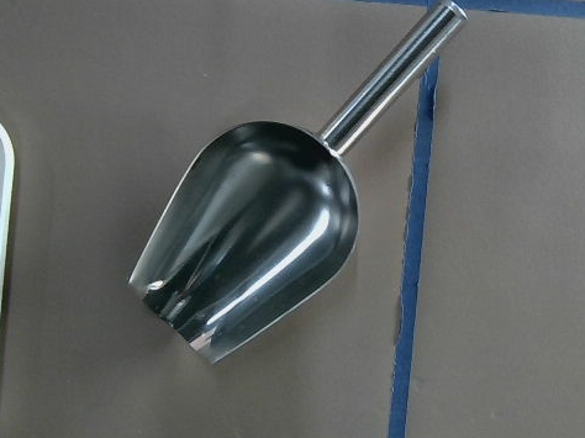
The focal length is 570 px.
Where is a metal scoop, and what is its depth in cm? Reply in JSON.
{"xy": [257, 228], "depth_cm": 31.4}
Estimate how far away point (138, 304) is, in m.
0.344
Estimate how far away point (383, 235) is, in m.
0.339
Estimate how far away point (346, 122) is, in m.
0.293
